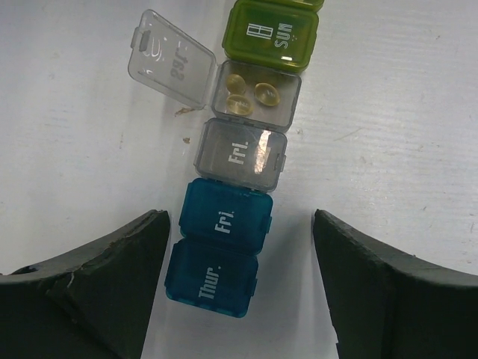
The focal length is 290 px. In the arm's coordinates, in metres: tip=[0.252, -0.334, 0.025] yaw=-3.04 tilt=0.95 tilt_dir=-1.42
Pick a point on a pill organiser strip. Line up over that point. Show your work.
Pill organiser strip: pixel (225, 217)
Where the gripper would land: (239, 217)
Gap right in the picture ≈ -0.005 m
Gap up in the picture ≈ 0.001 m
Picture right, in the arm's axes = (cos(yaw), sin(yaw)) = (cos(-3.04), sin(-3.04)) = (-0.995, -0.101)
Picture up, in the arm's axes = (-sin(yaw), cos(yaw)) = (0.101, -0.995)
Move = gap right * picture right + gap up * picture up = -0.005 * (-0.995, -0.101) + 0.001 * (0.101, -0.995) = (0.005, 0.000) m
Target = tip + move = (0.252, -0.334) + (0.005, 0.000) = (0.257, -0.334) m
Length of the move = sqrt(0.005^2 + 0.000^2) = 0.005 m
Lined up before moving (within 0.02 m)? 0.005 < 0.02, so yes
